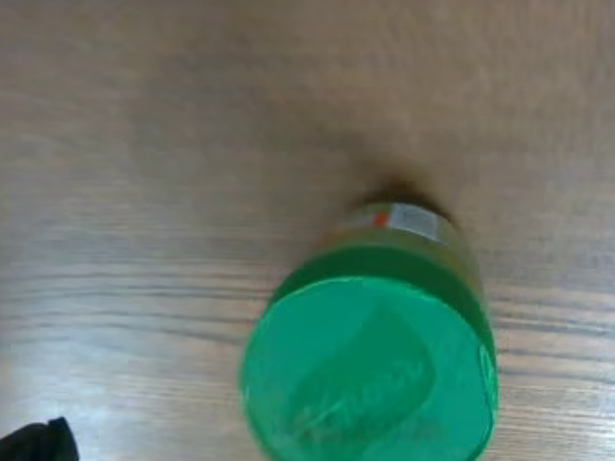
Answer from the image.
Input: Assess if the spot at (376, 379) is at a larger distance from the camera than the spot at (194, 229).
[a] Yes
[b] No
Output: b
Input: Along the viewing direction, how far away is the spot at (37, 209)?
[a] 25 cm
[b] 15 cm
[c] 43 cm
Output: a
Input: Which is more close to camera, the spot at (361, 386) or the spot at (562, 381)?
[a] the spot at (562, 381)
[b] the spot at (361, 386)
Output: b
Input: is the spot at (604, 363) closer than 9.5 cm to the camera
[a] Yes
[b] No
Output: b
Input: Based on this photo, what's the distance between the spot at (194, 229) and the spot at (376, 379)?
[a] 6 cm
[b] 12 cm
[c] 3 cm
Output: b
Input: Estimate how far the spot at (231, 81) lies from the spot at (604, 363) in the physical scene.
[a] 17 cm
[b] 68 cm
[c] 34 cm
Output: a
